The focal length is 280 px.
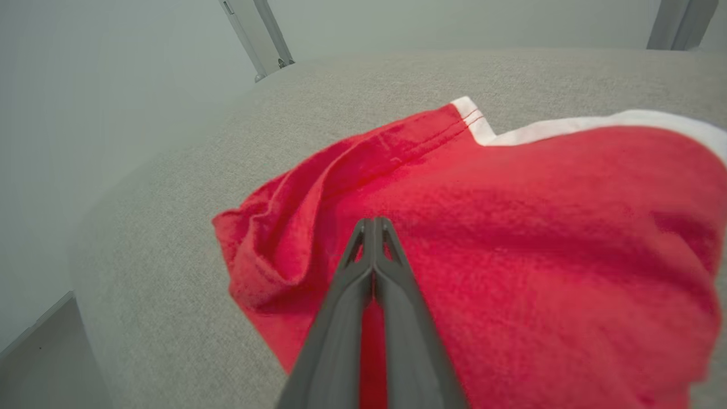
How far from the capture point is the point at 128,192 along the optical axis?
343mm

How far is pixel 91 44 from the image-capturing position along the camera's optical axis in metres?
0.618

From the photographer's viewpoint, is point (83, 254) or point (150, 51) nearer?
point (83, 254)

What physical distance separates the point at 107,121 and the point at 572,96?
942mm

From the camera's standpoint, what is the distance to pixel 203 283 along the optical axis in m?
0.196

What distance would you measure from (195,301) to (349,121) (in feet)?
0.640

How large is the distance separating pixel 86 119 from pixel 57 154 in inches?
5.21

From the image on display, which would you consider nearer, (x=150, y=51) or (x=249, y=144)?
(x=249, y=144)

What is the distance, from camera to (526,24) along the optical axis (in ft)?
1.726

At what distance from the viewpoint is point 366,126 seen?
0.255 m

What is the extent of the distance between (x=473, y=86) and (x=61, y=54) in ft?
2.780

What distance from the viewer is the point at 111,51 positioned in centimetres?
64.8

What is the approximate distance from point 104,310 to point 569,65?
0.453m

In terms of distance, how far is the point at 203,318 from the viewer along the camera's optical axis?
17.8 cm

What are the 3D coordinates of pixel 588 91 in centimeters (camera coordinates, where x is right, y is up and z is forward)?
(17.0, 8.4, 20.4)

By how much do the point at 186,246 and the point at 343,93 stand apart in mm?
224

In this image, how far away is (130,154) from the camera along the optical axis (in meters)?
0.740

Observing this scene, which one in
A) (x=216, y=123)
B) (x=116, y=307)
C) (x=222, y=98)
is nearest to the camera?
(x=116, y=307)

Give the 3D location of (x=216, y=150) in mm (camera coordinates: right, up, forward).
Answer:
(-170, 61, 325)

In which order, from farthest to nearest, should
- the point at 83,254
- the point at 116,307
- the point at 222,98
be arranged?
the point at 222,98
the point at 83,254
the point at 116,307

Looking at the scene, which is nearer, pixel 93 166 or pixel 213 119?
pixel 213 119

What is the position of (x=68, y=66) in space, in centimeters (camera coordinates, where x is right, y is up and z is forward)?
(-65.0, 30.2, 58.2)

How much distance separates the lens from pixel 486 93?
9.40 inches
